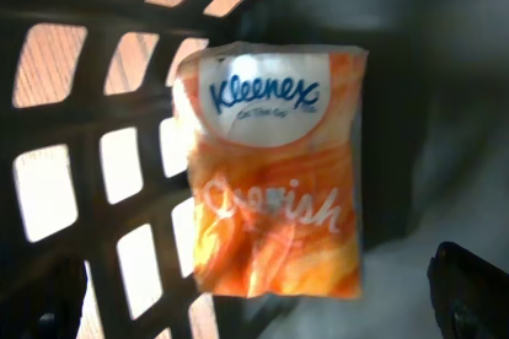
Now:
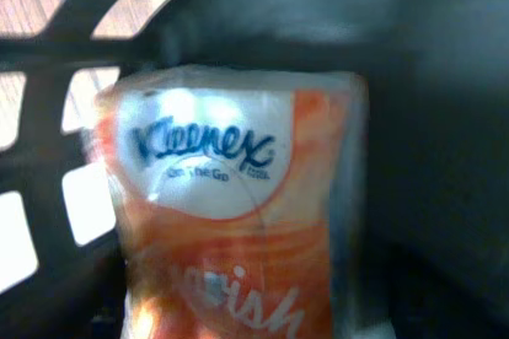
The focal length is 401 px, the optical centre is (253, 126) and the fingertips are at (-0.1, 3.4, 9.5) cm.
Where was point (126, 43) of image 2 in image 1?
[217, 21]
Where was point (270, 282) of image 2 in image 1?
[318, 186]
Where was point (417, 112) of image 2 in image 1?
[429, 80]
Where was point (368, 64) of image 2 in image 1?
[393, 44]
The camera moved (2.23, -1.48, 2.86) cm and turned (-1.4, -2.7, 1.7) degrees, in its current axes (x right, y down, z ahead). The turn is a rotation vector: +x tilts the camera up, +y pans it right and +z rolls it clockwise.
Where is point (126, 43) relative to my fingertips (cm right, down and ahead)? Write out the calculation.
Same point in image 1: (217, 21)
Lens distortion: small
With the camera's turn undone = (217, 21) rotated by (1.4, 2.7, -1.7) degrees = (233, 12)
Disparity in x = 233 - 126 = 107 px
Pixels from centre = 233 - 253 = -20 px
Depth = (focal length * move right - pixels from centre * move ahead) / disparity = (401 * 2.23 - (-20) * 2.86) / 107 = (894.23 - (-57.2)) / 107 = 951.43 / 107 = 8.9 cm
Right of the camera = (x - centre x) * depth / focal length = (126 - 253) * 8.9 / 401 = -2.8 cm
Down from the camera = (y - centre y) * depth / focal length = (43 - 126) * 8.9 / 401 = -1.8 cm
From the fingertips = (right, down, depth) - fingertips = (-2.8, -1.8, 8.9) - (-0.1, 3.4, 9.5) = (-2.7, -5.2, -0.6) cm
Would the fingertips close on that exact spot? no
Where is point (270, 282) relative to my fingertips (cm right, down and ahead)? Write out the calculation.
Same point in image 1: (318, 186)
Lens distortion: small
With the camera's turn undone = (318, 186) rotated by (1.4, 2.7, -1.7) degrees = (339, 174)
Disparity in y = 174 - 282 = -108 px
Pixels from centre = 174 - 126 = 48 px
Depth = (focal length * move down - pixels from centre * move ahead) / disparity = (401 * (-1.48) - 48 * 2.86) / (-108) = (-593.48 - 137.28) / (-108) = -730.76 / (-108) = 6.8 cm
Right of the camera = (x - centre x) * depth / focal length = (270 - 253) * 6.8 / 401 = 0.3 cm
Down from the camera = (y - centre y) * depth / focal length = (282 - 126) * 6.8 / 401 = 2.6 cm
From the fingertips = (right, down, depth) - fingertips = (0.3, 2.6, 6.8) - (-0.1, 3.4, 9.5) = (0.4, -0.8, -2.7) cm
Would the fingertips close on that exact spot? no
